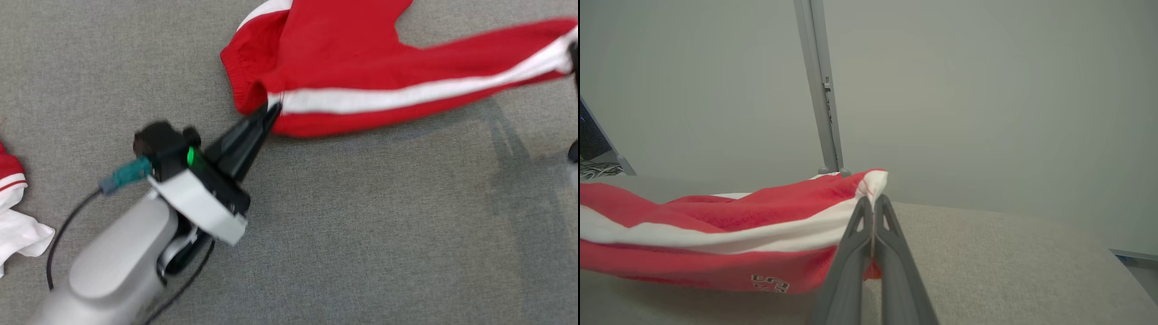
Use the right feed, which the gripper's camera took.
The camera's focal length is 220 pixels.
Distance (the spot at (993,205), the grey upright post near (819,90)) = 59.9 cm
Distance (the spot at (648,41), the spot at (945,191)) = 99.9 cm
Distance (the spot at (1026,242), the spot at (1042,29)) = 43.4 cm
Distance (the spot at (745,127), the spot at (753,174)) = 18.3 cm
